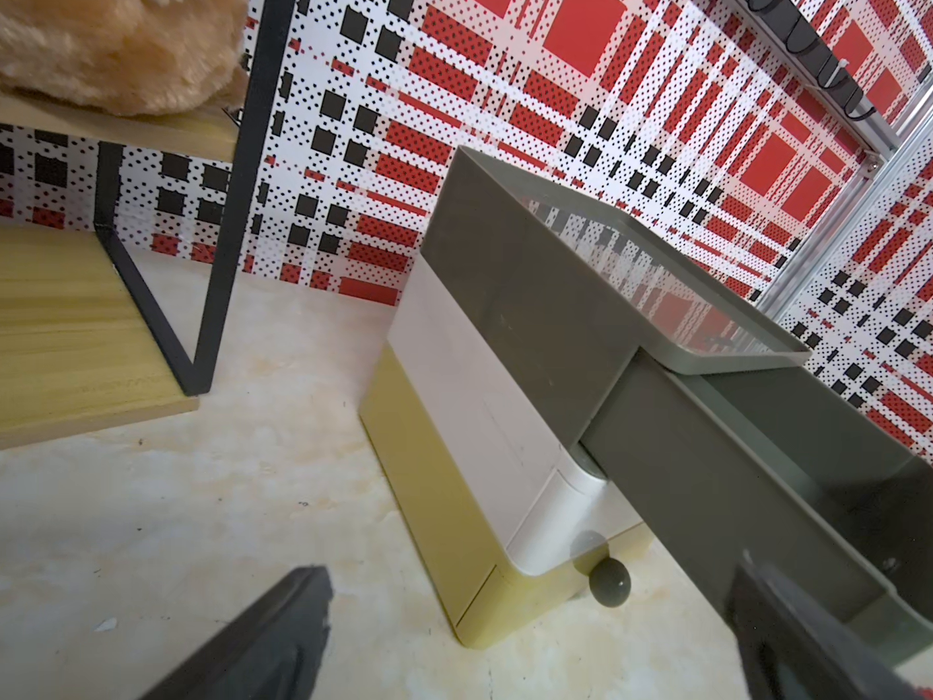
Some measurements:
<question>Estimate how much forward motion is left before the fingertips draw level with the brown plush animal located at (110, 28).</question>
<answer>Something like 10.8 centimeters.</answer>
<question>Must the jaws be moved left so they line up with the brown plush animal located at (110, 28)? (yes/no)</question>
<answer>Yes.</answer>
